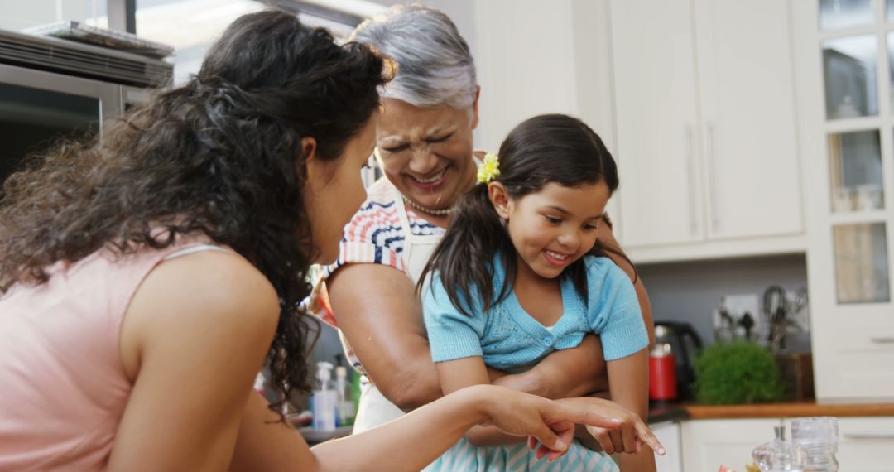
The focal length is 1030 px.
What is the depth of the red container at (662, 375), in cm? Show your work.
Opposite edges: (663, 343), (663, 401)
Physical span ~ 23.1 cm
Span in the image = 401 - 343 = 58 px
Depth = focal length * physical span / span in the image = 1030 * 23.1 / 58 = 410.2 cm
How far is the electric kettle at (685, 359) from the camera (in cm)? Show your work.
Opposite edges: (679, 321), (675, 401)
Physical span ~ 33.3 cm
Span in the image = sqrt((679 - 675)**2 + (401 - 321)**2) = 80 px
Depth = focal length * physical span / span in the image = 1030 * 33.3 / 80 = 428.7 cm
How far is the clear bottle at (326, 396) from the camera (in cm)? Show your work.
Opposite edges: (324, 361), (324, 431)
Physical span ~ 24.9 cm
Span in the image = 431 - 361 = 70 px
Depth = focal length * physical span / span in the image = 1030 * 24.9 / 70 = 366.4 cm
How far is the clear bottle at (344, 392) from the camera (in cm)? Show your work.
Opposite edges: (341, 366), (347, 426)
Physical span ~ 21.9 cm
Span in the image = sqrt((347 - 341)**2 + (426 - 366)**2) = 60 px
Depth = focal length * physical span / span in the image = 1030 * 21.9 / 60 = 375.9 cm
